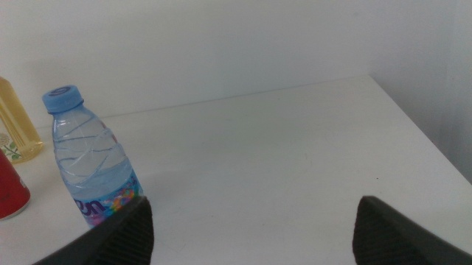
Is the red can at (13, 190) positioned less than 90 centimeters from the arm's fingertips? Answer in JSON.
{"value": true}

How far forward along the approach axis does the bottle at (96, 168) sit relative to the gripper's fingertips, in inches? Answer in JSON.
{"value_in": 7.5}

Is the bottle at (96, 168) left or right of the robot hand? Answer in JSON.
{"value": "left"}

